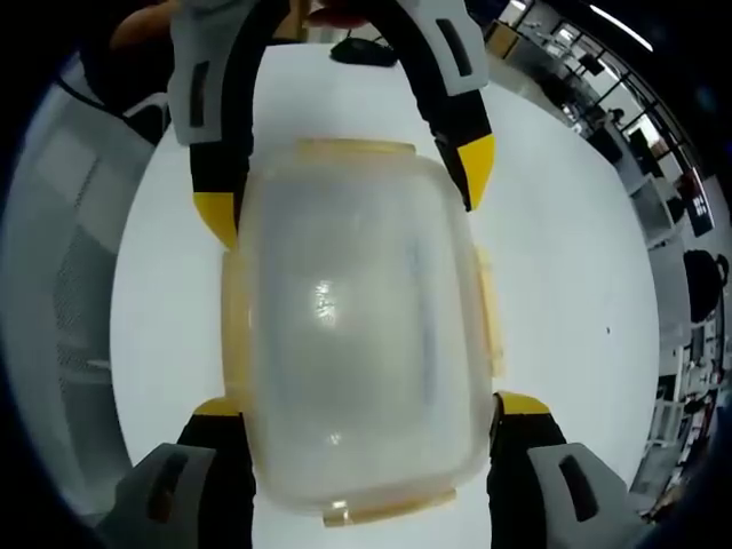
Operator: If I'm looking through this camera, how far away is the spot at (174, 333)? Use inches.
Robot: 5.1
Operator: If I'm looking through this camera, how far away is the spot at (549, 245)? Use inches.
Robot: 8.6
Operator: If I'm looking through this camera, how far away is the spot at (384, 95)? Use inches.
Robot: 8.9
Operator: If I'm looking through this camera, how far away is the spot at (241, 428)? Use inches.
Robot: 2.6
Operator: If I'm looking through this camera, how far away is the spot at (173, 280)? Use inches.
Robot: 5.4
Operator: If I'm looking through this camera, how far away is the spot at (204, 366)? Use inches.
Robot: 5.1
